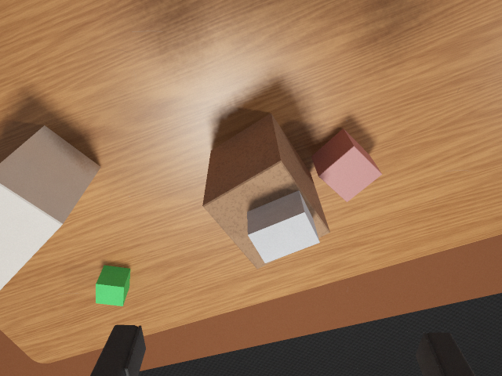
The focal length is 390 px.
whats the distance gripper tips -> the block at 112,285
The separation between the fingertips and the block at 112,285 measures 233 mm.

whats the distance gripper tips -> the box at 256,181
The separation between the fingertips and the box at 256,181 measures 99 mm.

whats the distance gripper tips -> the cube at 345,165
The separation between the fingertips and the cube at 345,165 measures 156 mm.

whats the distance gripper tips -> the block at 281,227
The separation between the fingertips and the block at 281,227 measures 75 mm.

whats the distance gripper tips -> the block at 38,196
The separation between the fingertips and the block at 38,196 measures 176 mm.

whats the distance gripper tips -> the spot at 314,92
The separation between the fingertips and the spot at 314,92 measures 186 mm.

